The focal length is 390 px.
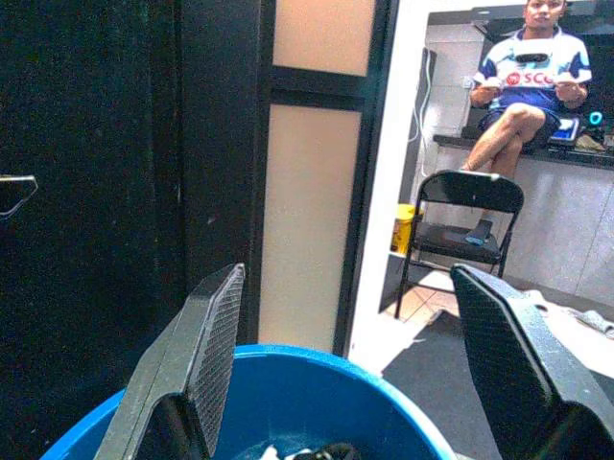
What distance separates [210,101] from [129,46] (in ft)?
0.26

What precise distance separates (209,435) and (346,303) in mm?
1067

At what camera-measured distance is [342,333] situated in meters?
1.15

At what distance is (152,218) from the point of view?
33.4cm

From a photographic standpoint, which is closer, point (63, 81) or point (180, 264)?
point (63, 81)

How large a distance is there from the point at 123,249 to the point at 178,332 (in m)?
0.27

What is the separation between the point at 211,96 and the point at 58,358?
0.25 meters

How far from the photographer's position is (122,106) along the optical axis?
291mm

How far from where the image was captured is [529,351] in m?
0.07

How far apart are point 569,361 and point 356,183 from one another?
0.95m

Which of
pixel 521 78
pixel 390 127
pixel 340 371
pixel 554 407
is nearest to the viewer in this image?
pixel 554 407

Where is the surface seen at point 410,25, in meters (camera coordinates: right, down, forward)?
(0.260, -0.515, 0.997)

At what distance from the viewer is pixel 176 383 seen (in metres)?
0.07

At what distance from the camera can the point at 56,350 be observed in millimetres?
296

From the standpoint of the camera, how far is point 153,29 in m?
0.29

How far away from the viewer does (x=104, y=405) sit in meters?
0.30

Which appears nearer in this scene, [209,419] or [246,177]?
[209,419]

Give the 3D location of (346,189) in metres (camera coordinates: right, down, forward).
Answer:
(0.097, -0.090, 1.011)

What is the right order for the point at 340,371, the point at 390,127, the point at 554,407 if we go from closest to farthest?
the point at 554,407 → the point at 340,371 → the point at 390,127

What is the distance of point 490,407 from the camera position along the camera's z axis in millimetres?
87

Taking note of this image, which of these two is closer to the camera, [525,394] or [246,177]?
[525,394]

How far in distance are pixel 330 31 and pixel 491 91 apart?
113.3 cm

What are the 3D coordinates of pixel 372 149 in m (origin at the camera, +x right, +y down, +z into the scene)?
(0.164, -0.193, 1.006)
